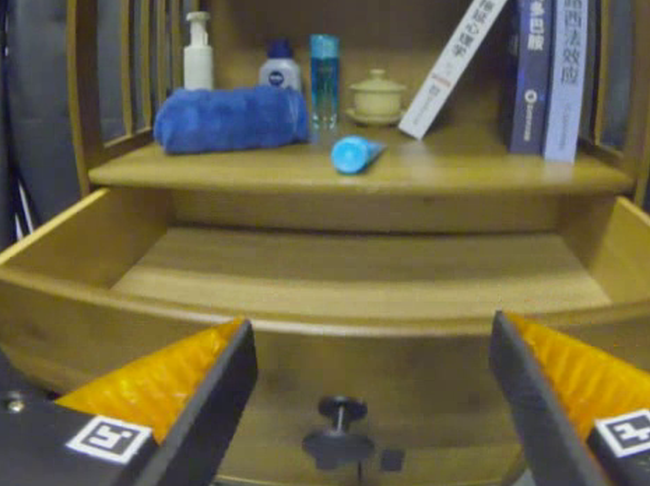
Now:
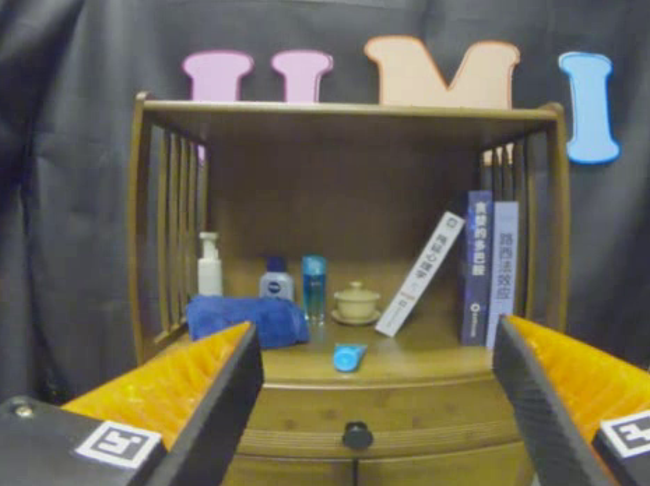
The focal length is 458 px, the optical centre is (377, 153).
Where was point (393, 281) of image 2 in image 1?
[423, 66]
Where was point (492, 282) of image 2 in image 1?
[555, 60]
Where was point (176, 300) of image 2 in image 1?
[156, 99]
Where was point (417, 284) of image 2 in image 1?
[453, 64]
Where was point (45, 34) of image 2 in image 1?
out of view
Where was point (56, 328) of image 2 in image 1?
[33, 163]
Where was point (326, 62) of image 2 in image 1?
out of view
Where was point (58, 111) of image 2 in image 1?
out of view
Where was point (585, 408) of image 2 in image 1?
on the gripper
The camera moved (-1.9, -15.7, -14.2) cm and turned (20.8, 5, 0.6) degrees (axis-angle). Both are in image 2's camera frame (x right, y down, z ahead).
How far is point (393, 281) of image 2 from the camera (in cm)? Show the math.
Same point in image 1: (423, 66)
Lens distortion: too large to triangulate
Depth ≈ 85.8 cm
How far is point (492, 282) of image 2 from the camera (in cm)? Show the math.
Same point in image 1: (555, 60)
Lens distortion: too large to triangulate
Depth ≈ 61.2 cm
